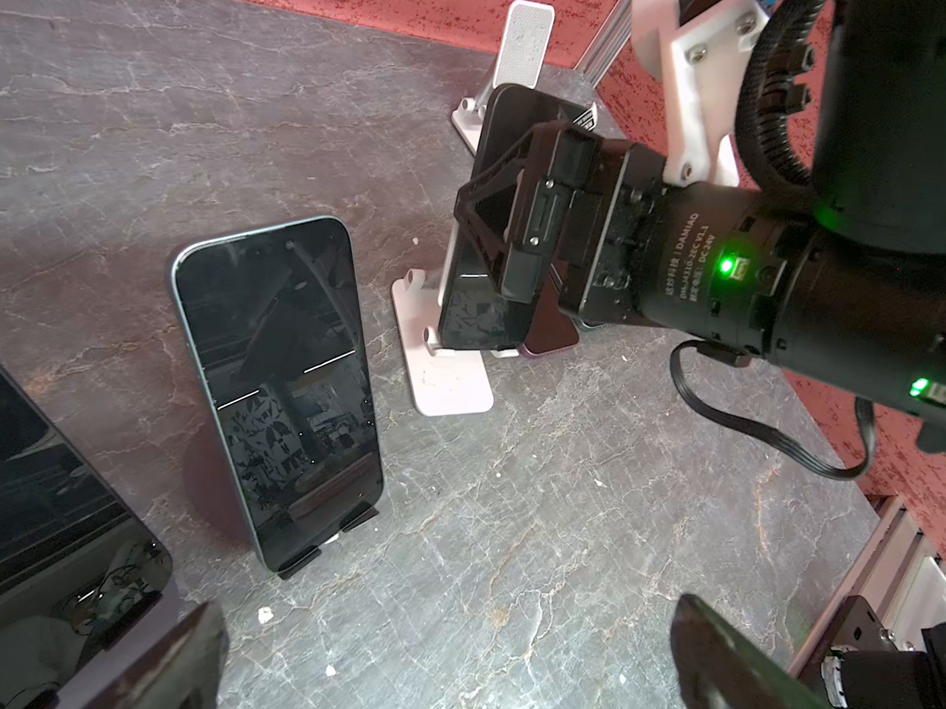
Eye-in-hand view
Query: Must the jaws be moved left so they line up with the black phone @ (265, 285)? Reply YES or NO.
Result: YES.
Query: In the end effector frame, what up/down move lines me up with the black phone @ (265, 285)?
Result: Up: 3.8 centimeters.
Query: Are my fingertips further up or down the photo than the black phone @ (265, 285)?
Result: Down.
